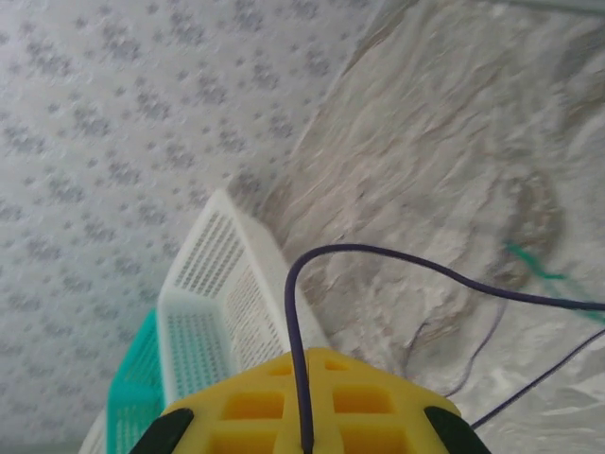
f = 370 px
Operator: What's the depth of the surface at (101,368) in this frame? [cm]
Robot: The depth is 77.8 cm.
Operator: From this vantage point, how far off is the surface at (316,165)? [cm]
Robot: Looks like 57.4 cm.
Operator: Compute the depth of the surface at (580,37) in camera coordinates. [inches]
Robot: Maybe 12.5 in.
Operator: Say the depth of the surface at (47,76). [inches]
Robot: 18.2 in from the camera.
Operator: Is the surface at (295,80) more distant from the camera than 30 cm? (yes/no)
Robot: Yes.
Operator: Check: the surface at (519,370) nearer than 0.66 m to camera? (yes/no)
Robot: Yes.
